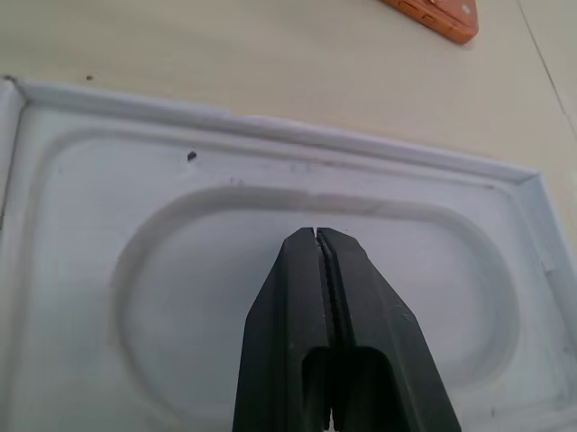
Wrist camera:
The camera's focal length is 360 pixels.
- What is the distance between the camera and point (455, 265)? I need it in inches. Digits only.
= 5.0
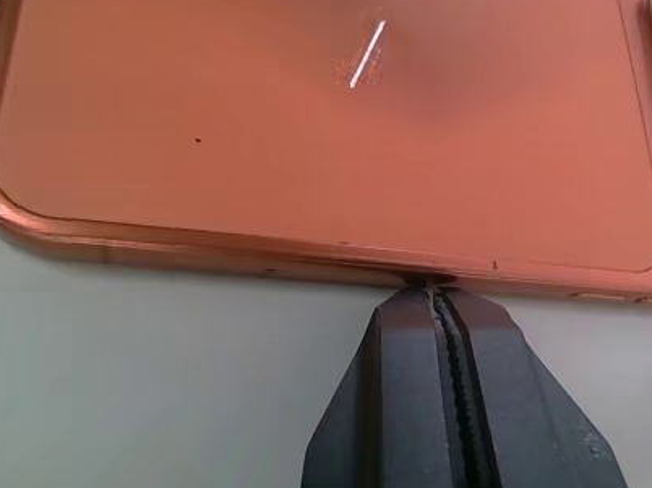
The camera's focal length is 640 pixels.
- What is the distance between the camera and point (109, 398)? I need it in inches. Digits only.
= 3.4
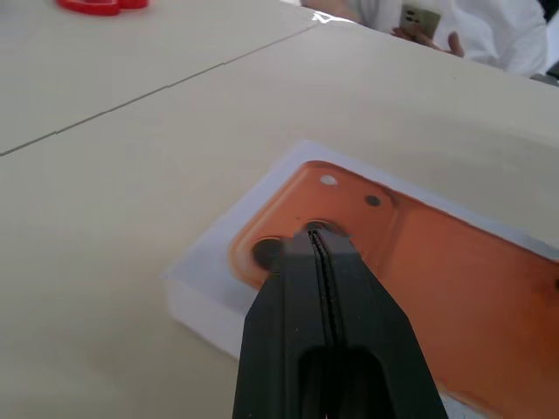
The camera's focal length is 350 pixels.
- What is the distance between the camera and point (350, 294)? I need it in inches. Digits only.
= 2.7
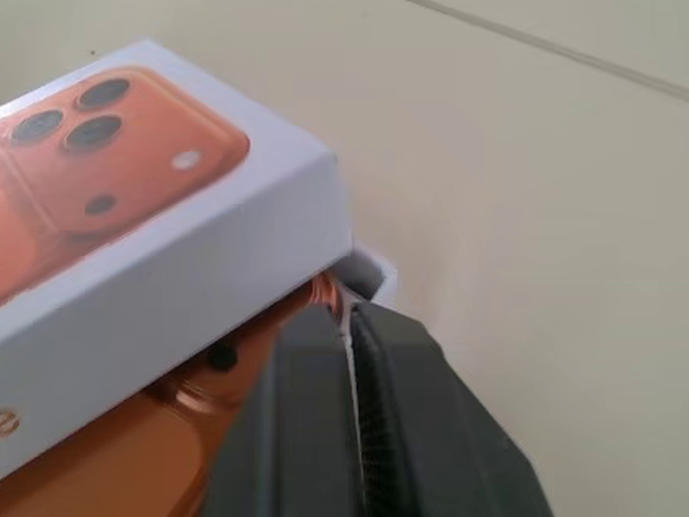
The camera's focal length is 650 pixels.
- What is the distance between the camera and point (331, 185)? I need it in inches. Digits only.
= 5.3
